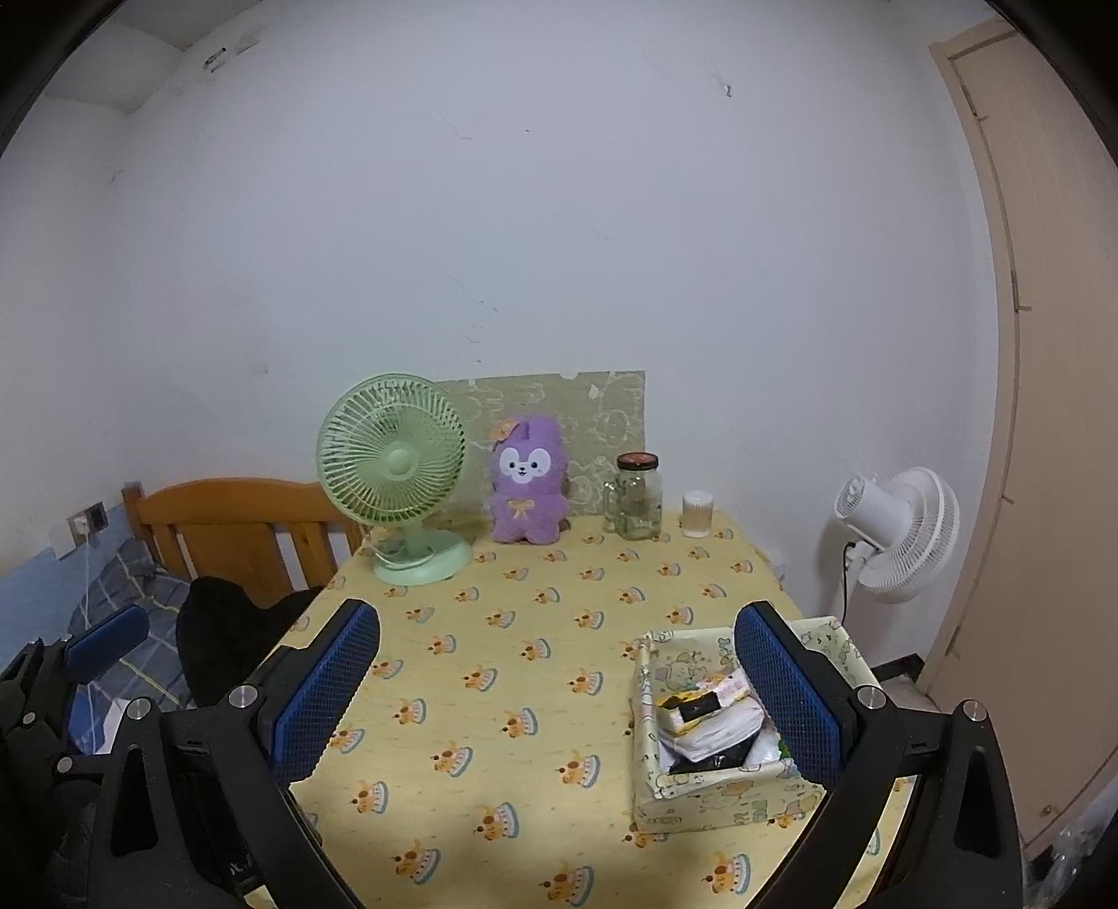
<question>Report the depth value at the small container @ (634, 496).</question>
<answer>72.7 cm</answer>
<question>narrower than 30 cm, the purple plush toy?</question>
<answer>yes</answer>
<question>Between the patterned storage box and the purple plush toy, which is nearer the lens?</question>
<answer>the patterned storage box</answer>
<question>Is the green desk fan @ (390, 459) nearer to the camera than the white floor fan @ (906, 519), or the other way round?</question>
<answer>the green desk fan</answer>
